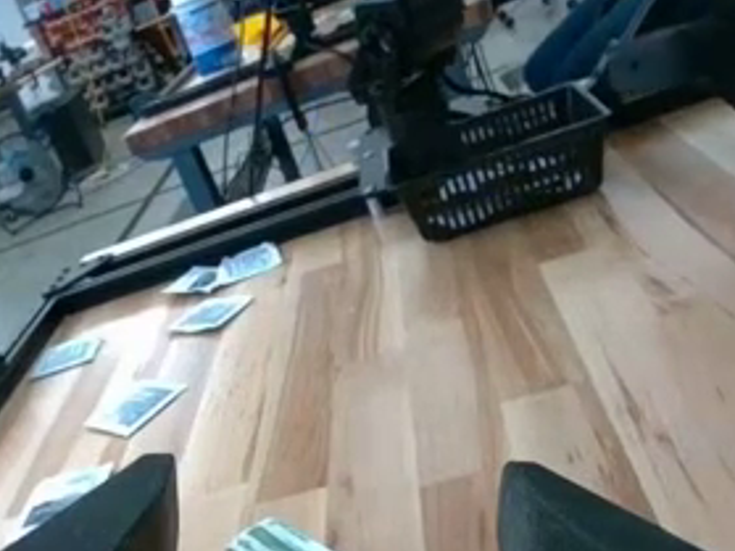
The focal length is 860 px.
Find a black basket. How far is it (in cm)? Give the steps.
Pixel: (530, 143)
Edges: (403, 203), (603, 128)
Size in pixels = sqrt((603 - 403)**2 + (203 - 128)**2) = 214 px
Actual size ~ 15.3 cm
Distance from the camera = focal length * actual size / size in pixels = 860 * 15.3 / 214 = 61.5 cm
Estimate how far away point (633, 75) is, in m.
0.49
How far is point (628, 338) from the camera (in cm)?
44.4
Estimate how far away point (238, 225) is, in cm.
85.8
